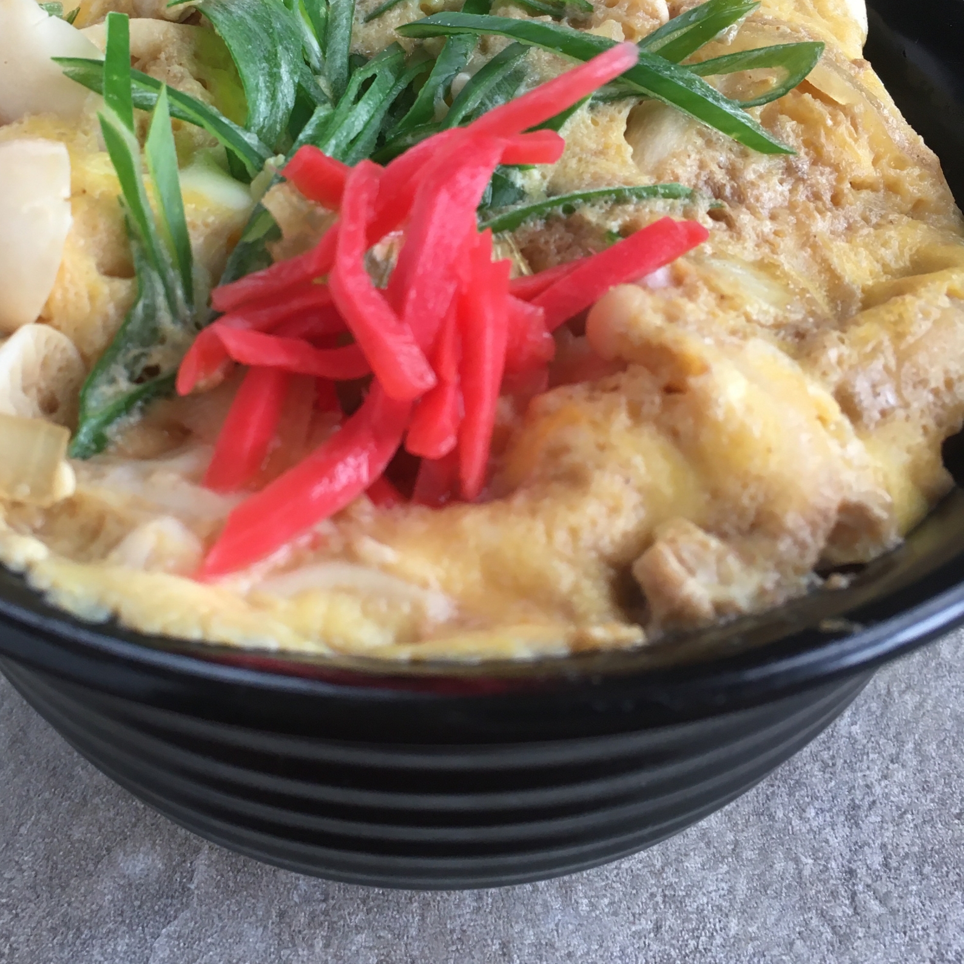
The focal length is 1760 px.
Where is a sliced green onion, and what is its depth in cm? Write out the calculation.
Position in the image: (641, 73)
Edges: (401, 26), (790, 150)
Size in pixels = √((790 − 401)² + (150 − 26)²) = 408 px
Real size ≈ 5.6 cm
Distance = focal length × real size / size in pixels = 1760 × 5.6 / 408 = 24.2 cm
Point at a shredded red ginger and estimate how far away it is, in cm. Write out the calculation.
Position in the image: (402, 323)
Edges: (198, 574), (635, 47)
Size in pixels = √((635 − 198)² + (574 − 47)²) = 685 px
Real size ≈ 8.1 cm
Distance = focal length × real size / size in pixels = 1760 × 8.1 / 685 = 20.8 cm
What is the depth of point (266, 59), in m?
0.248
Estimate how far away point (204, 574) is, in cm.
20.3
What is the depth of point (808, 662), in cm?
18.9
